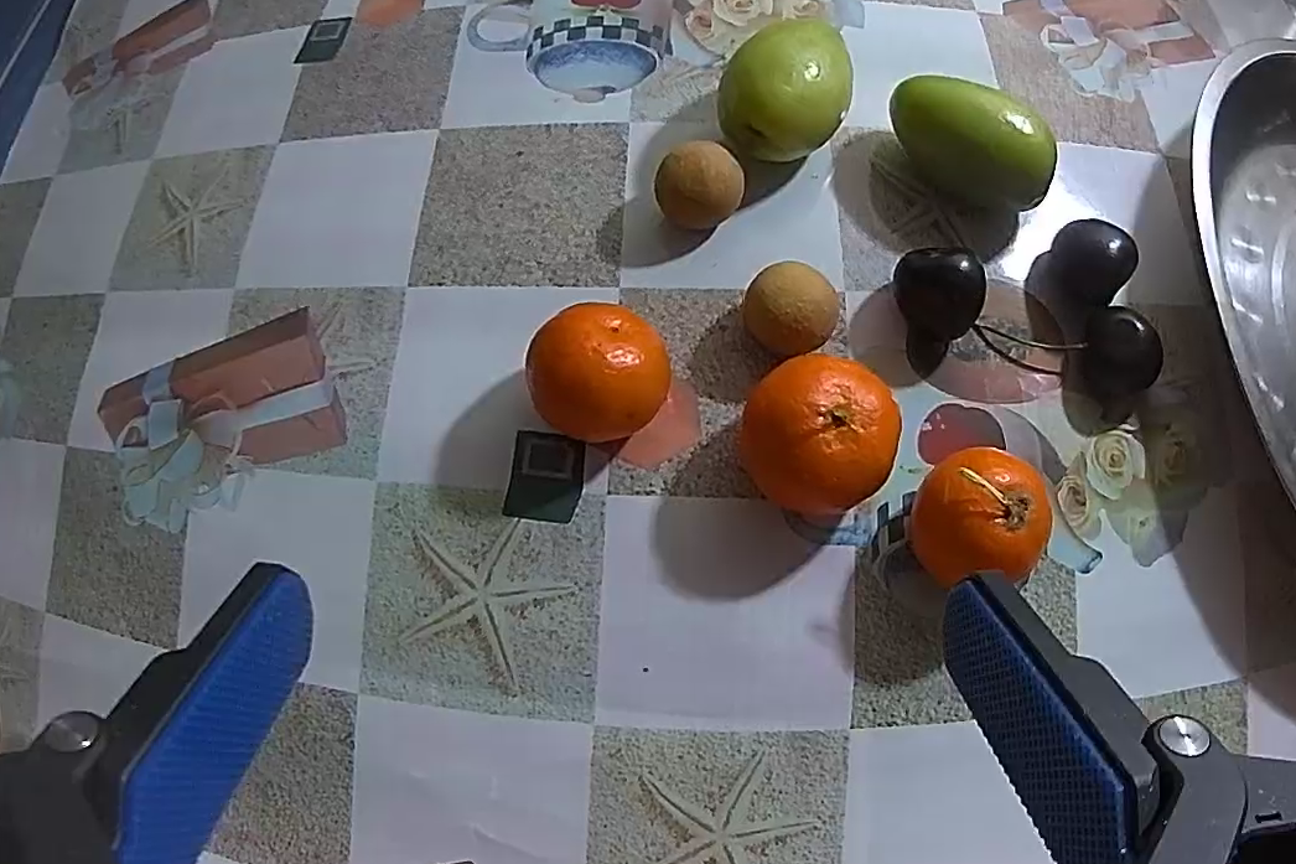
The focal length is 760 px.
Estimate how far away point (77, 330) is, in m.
0.24
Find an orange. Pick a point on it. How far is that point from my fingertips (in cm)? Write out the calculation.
Where the fingertips would meet: at (618, 545), depth ~ 13.1 cm
Orange: at (824, 423), depth ~ 17.1 cm
Forward = object depth - fingertip depth = 17.1 - 13.1 = 4.0 cm
Right of the fingertips ~ 4.7 cm
Down from the fingertips ~ -1.7 cm
Total distance = sqrt(forward**2 + right**2 + down**2) = sqrt(4.0**2 + 4.7**2 + (-1.7)**2) = 6.4 cm
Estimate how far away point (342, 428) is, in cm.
21.7
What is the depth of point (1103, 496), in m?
0.19
